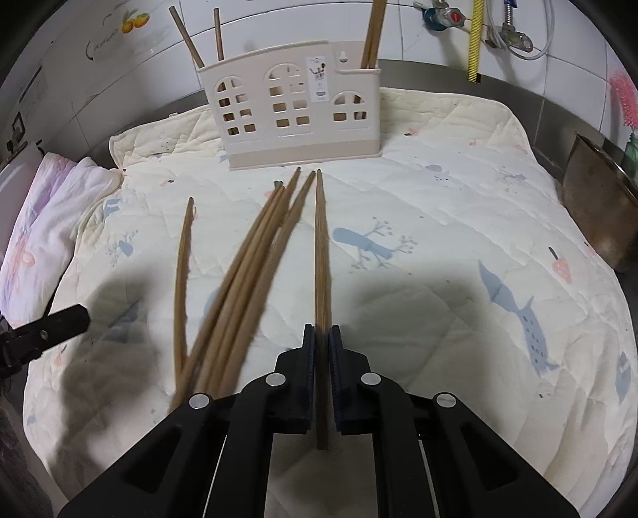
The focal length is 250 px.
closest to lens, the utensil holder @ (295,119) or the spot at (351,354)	The spot at (351,354)
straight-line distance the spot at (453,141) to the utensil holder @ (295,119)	231 mm
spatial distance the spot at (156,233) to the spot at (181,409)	227 mm
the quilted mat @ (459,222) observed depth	177 mm
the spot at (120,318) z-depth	159 mm
